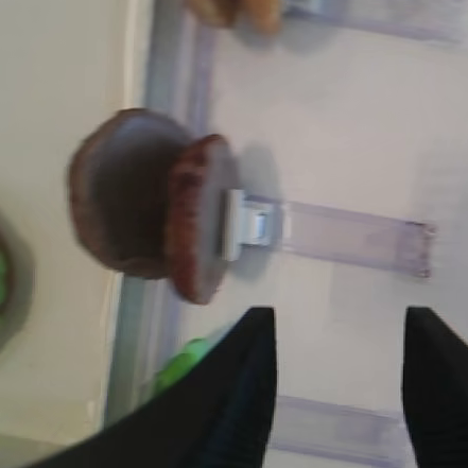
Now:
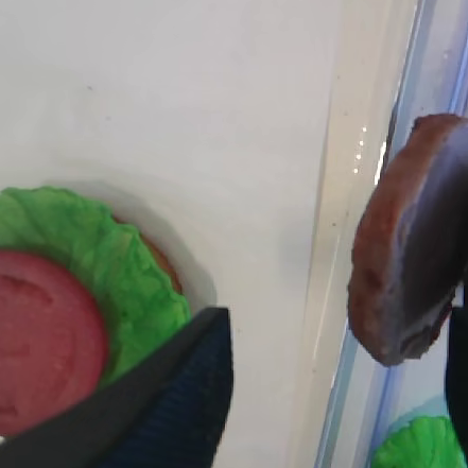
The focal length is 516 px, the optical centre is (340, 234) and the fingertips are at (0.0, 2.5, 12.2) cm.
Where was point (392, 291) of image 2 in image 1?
[86, 205]
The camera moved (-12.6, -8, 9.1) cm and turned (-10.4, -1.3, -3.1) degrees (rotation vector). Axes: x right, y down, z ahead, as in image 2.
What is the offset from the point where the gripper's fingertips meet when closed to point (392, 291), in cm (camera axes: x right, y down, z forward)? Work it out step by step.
Same point in image 1: (86, 205)
Lens distortion: small
Without the rotation = (86, 205) rotated by (10.4, 1.3, 3.1) degrees = (98, 96)
Shift in x = 98 - 392 = -294 px
Pixels from centre = 98 - 340 = -242 px
Depth = (focal length * move right - pixels from centre * move ahead) / shift = (516 * (-12.6) - (-242) * 9.1) / (-294) = (-6501.6 - (-2202.2)) / (-294) = -4299.4 / (-294) = 14.6 cm
Right of the camera = (x - centre x) * depth / focal length = (392 - 340) * 14.6 / 516 = 1.5 cm
Down from the camera = (y - centre y) * depth / focal length = (291 - 234) * 14.6 / 516 = 1.6 cm
Offset = (right, down, depth) - fingertips = (1.5, 1.6, 14.6) - (0.0, 2.5, 12.2) = (1.5, -0.9, 2.4) cm
Would closing now pinch that exact spot? no
